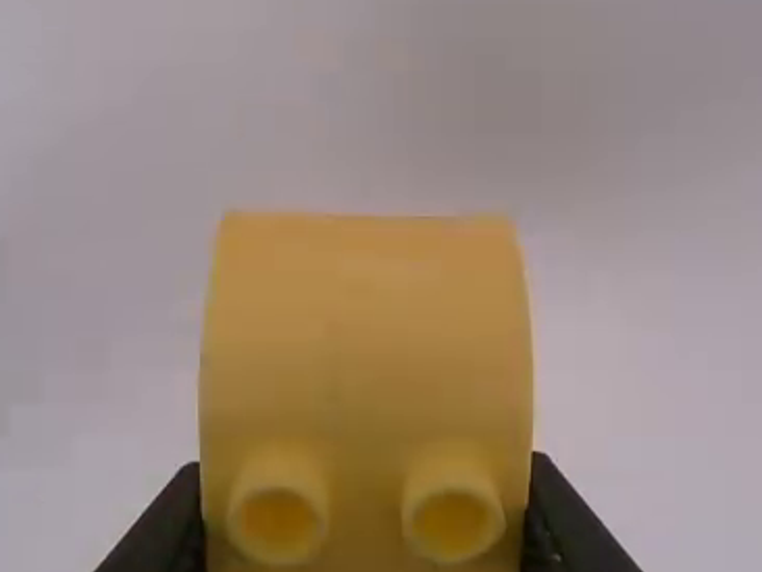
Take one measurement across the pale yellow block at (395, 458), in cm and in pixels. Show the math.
Actual size ≈ 3.2 cm
Edges: (202, 458), (529, 458)
Size in pixels = 529 - 202 = 327 px
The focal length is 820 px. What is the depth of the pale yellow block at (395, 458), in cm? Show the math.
Depth = focal length * actual size / size in pixels = 820 * 3.2 / 327 = 8.0 cm
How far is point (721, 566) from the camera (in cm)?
20.5
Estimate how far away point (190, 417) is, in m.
0.212
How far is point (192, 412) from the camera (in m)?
0.211
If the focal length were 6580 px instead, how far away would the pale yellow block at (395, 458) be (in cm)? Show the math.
Depth = focal length * actual size / size in pixels = 6580 * 3.2 / 327 = 64.4 cm
